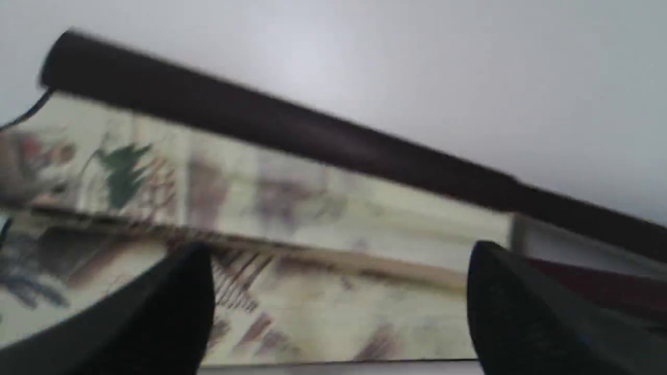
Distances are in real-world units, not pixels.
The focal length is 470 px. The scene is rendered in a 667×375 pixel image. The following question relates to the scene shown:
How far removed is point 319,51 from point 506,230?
0.100 m

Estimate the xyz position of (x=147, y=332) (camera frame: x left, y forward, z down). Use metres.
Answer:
(0.033, 0.083, 0.030)

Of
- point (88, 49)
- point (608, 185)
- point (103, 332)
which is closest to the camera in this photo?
point (103, 332)

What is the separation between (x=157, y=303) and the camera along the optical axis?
0.087 meters

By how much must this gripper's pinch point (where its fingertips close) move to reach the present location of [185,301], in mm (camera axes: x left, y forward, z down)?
(32, -20, 1)

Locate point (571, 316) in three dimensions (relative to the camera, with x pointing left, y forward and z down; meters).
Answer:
(-0.039, 0.079, 0.026)

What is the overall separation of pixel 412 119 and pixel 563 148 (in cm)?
5.3

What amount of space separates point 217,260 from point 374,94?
88 millimetres

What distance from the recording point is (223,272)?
17.8 centimetres

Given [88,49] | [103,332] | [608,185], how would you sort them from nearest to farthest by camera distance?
1. [103,332]
2. [608,185]
3. [88,49]

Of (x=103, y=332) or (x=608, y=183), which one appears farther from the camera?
(x=608, y=183)

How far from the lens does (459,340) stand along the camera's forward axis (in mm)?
156

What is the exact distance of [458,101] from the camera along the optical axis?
0.175m

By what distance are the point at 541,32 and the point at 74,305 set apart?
0.683 feet

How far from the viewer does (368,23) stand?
7.52 inches

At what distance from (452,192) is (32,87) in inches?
7.53

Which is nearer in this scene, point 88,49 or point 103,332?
point 103,332

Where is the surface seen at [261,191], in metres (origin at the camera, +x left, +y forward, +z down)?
(0.029, 0.177, 0.012)

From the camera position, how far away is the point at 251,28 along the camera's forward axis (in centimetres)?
20.2

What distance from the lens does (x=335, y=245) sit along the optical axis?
6.58 inches

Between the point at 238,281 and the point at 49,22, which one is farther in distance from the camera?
the point at 49,22

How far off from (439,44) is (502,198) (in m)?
0.063

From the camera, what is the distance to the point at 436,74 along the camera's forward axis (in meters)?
0.179

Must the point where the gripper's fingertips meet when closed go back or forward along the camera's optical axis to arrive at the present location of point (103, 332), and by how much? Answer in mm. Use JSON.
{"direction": "back", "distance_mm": 48}

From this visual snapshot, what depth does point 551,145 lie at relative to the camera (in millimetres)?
166

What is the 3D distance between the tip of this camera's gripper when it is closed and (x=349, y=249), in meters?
0.046

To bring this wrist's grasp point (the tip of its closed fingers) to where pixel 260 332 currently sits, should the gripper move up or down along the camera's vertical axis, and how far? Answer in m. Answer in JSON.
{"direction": "down", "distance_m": 0.032}
